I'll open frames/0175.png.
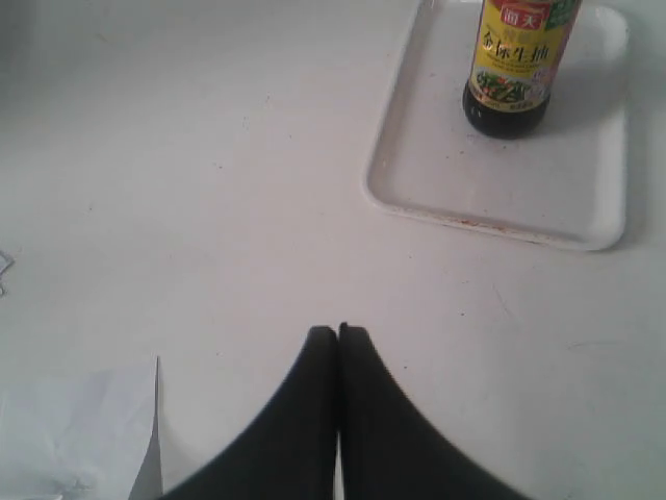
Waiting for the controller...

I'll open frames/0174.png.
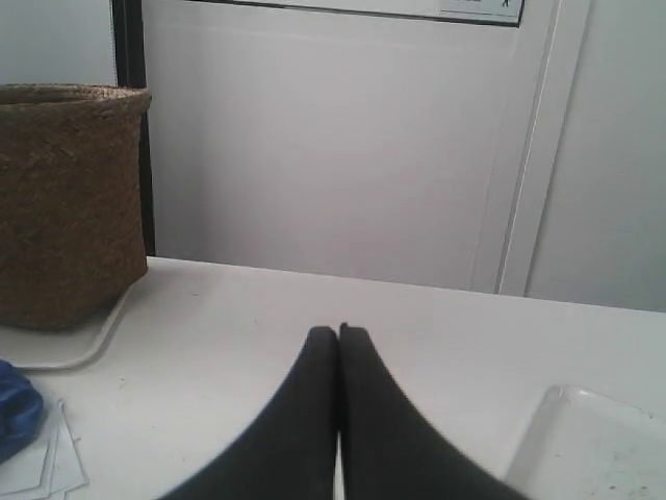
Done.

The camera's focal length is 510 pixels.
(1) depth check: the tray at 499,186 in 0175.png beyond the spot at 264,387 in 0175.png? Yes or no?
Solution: Yes.
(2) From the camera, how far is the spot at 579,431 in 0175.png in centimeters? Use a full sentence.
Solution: The z-distance from the camera to the spot at 579,431 in 0175.png is 30.5 cm.
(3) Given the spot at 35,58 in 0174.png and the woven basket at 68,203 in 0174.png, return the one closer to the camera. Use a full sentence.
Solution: Between the spot at 35,58 in 0174.png and the woven basket at 68,203 in 0174.png, the one more in the foreground is the woven basket at 68,203 in 0174.png.
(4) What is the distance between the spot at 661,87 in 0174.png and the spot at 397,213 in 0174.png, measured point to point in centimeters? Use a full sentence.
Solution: Measured point to point, the spot at 661,87 in 0174.png and the spot at 397,213 in 0174.png are 56.9 cm apart.
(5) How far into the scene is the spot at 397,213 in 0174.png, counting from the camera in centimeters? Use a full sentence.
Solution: The photo places the spot at 397,213 in 0174.png at a depth of 115.1 cm.
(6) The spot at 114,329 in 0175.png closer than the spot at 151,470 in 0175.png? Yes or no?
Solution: No.
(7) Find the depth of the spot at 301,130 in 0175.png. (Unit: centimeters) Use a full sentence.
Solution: Along the camera's viewing axis, the spot at 301,130 in 0175.png is 45.1 cm out.
